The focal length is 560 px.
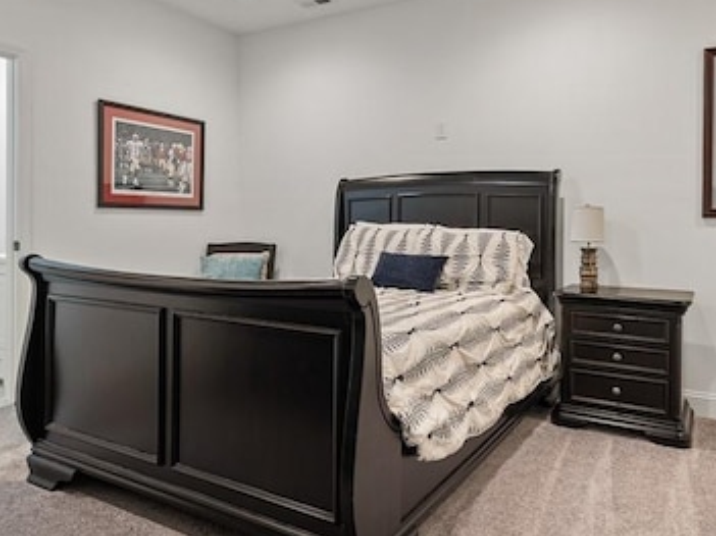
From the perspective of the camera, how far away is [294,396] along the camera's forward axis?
5.99ft

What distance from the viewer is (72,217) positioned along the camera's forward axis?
3.98m

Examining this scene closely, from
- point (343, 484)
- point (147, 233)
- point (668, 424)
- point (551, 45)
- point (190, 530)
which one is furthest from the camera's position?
point (147, 233)

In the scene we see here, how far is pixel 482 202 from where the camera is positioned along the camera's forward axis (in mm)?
3775

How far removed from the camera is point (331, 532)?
1755 millimetres

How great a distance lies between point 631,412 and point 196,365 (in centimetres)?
227

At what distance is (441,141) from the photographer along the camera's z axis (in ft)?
13.3

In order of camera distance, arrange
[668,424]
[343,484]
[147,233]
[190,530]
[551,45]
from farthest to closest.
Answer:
[147,233] → [551,45] → [668,424] → [190,530] → [343,484]

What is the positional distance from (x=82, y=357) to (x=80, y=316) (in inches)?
6.7

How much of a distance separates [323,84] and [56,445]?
127 inches

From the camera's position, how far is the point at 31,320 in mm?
2633

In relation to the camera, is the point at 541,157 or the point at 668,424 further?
the point at 541,157

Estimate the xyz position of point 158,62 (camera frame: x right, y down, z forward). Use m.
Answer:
(-1.54, -1.63, 4.41)

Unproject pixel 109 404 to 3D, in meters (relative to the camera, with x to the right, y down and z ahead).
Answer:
(-0.98, 0.54, 2.40)

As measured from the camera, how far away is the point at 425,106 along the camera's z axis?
162 inches

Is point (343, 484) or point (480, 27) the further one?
point (480, 27)

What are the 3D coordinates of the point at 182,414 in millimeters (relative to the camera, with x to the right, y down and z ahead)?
(-627, 526, 2160)

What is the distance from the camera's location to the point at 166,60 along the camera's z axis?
4.47m

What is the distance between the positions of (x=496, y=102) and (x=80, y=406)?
306 centimetres

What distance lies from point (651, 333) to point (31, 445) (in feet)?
10.4

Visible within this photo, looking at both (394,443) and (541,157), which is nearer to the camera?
(394,443)

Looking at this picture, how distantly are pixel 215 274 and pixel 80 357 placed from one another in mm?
2213

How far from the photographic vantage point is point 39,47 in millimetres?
3710
